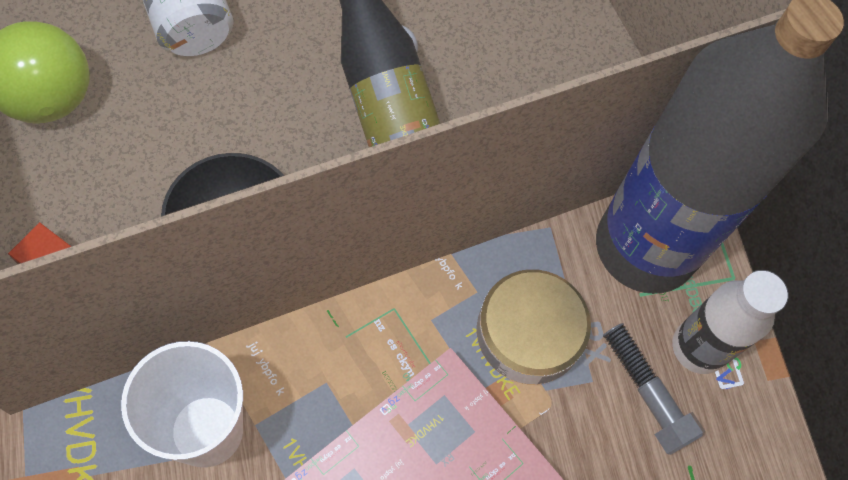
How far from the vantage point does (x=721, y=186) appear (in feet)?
1.905

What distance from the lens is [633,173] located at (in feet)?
2.192

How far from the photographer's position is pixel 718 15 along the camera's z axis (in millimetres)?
711

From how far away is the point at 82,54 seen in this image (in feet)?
2.464

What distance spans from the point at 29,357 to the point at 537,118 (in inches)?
14.38

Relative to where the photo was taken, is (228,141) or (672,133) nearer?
(672,133)

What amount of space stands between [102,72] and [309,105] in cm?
18.1

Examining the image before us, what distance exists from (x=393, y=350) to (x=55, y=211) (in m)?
0.296

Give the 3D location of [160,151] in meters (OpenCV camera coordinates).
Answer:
(-0.221, -0.074, 0.777)

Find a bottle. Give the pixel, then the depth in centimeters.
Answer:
(720, 148), 54.9 centimeters

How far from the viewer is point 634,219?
2.229ft

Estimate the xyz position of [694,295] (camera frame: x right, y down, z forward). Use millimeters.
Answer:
(221, 45, 760)

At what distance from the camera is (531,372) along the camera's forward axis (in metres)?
0.691

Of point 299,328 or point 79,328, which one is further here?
point 299,328

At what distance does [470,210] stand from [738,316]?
7.98 inches

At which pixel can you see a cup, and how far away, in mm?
[185,404], 692 mm

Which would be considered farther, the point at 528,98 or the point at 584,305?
the point at 584,305

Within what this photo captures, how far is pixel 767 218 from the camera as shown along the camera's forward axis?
1037mm

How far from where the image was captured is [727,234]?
660 mm
